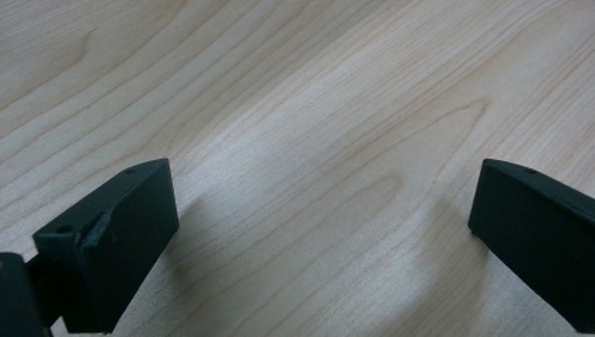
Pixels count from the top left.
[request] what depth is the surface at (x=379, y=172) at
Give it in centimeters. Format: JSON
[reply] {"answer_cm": 13.7}
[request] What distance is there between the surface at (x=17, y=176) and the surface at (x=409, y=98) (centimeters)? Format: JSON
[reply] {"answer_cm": 18.6}
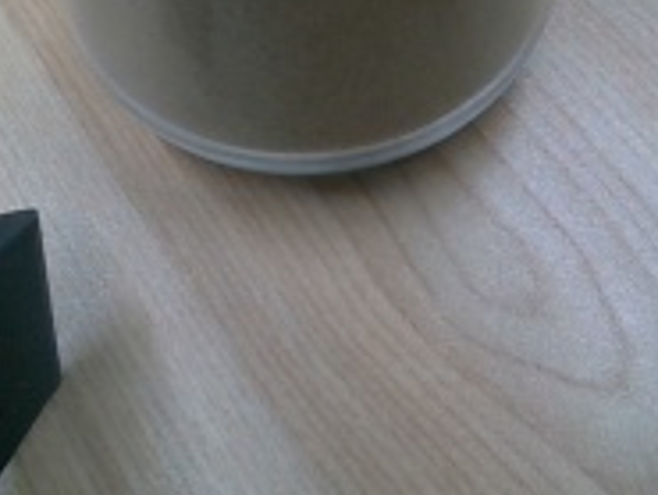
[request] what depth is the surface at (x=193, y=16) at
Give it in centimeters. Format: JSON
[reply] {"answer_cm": 10.5}
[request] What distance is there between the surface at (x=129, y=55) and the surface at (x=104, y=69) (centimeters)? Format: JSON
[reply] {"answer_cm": 1.3}
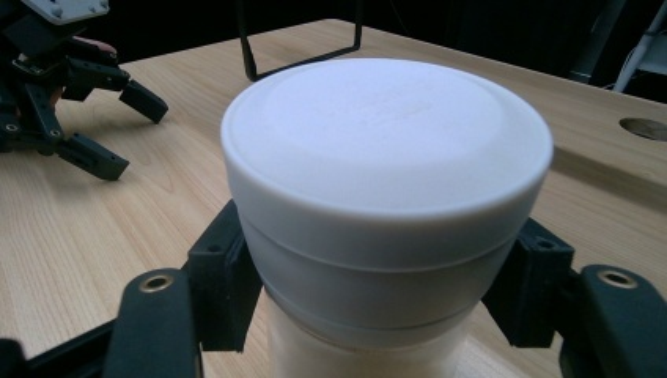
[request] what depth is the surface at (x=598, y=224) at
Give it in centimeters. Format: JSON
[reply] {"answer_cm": 20.3}
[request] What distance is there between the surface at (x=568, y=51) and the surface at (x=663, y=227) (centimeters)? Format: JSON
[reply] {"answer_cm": 206.7}
